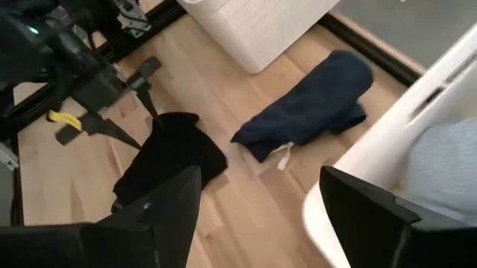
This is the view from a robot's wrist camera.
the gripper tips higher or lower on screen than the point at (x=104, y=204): higher
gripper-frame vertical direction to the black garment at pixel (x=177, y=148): down
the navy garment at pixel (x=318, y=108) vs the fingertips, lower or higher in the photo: higher
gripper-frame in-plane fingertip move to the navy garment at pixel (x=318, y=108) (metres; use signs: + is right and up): [0.099, -0.032]
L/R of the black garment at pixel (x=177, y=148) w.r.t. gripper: left
